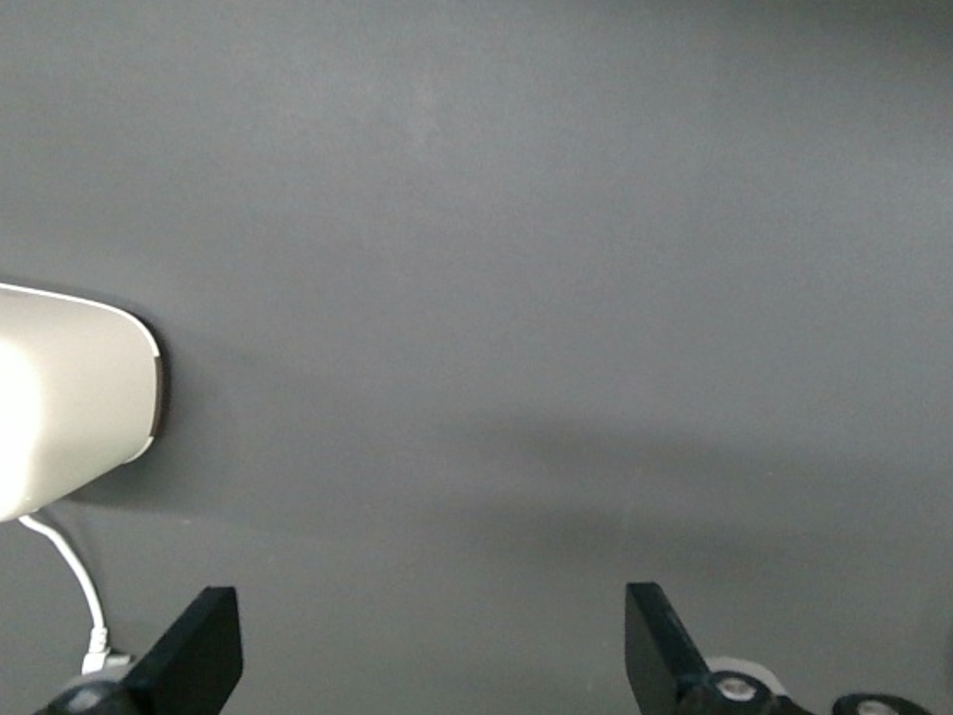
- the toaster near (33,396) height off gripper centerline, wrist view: 2.9 cm up.
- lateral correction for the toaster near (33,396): Left.
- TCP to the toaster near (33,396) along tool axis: 24.2 cm.
